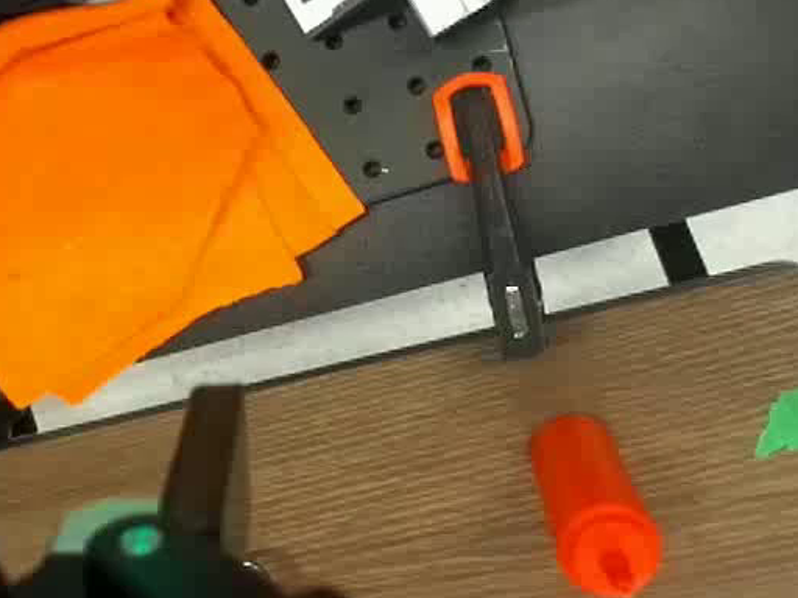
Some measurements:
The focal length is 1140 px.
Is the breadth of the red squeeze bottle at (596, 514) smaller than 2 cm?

no

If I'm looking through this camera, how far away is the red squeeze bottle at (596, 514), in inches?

Somewhere near 15.1 in.

